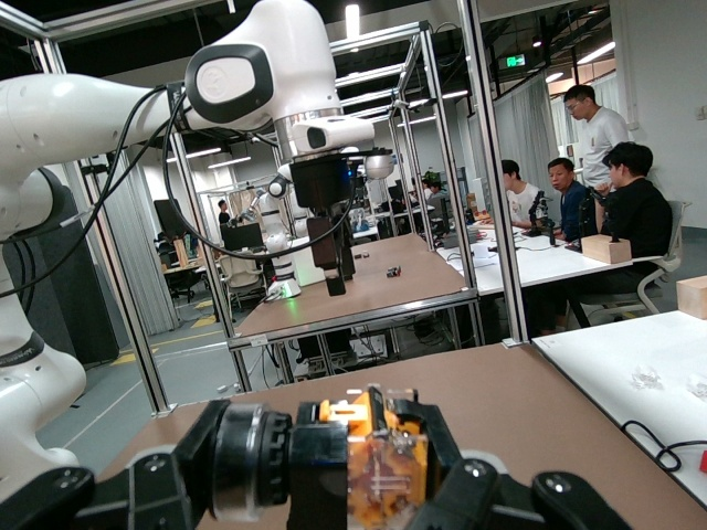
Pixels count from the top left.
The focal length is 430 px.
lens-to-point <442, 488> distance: 0.10 metres
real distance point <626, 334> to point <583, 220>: 1.21 metres
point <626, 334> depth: 1.23 metres
